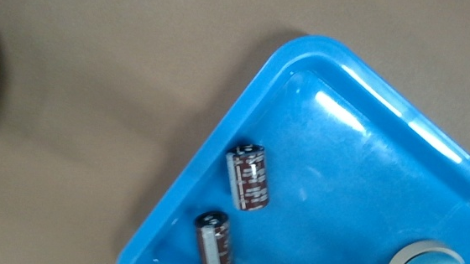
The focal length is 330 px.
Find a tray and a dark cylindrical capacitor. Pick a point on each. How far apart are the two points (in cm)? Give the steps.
Tray: at (368, 180), depth ≈ 27.1 cm
Dark cylindrical capacitor: at (211, 224), depth ≈ 26.2 cm
Difference in the image plane ≈ 13.5 cm
Depth difference = 27.1 - 26.2 = 0.9 cm
Distance = √(difference in the image plane² + depth difference²) = √(13.5² + 0.9²) = 13.5 cm
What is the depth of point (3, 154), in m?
0.272
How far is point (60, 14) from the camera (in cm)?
23.8
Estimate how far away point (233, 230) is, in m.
0.287
